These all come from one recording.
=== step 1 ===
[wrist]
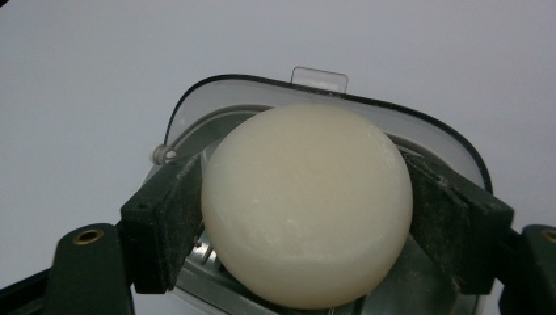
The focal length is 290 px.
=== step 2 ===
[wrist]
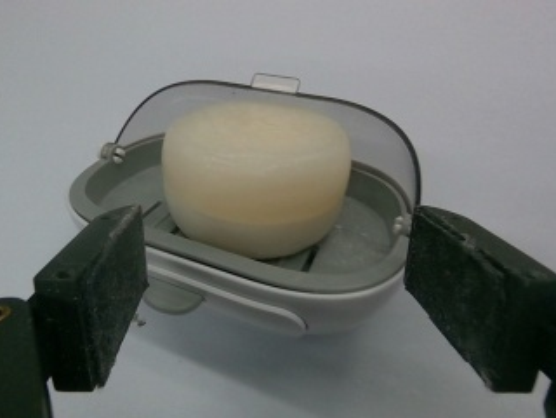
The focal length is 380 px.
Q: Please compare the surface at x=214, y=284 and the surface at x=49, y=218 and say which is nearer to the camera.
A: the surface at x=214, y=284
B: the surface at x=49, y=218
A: A
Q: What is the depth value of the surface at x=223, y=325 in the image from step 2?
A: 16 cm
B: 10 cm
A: A
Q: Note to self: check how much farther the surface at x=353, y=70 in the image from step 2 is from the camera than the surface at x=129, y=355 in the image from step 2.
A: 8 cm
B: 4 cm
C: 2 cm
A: A
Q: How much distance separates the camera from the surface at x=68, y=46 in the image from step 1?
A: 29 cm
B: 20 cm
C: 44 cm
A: A
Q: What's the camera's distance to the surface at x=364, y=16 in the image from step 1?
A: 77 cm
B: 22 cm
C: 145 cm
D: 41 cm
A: B
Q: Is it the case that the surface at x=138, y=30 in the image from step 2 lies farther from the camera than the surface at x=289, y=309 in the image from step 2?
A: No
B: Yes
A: B
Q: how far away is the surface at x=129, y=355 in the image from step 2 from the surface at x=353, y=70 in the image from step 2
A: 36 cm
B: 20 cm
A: B
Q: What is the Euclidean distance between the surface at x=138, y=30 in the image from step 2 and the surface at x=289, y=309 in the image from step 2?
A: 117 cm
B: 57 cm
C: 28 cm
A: C
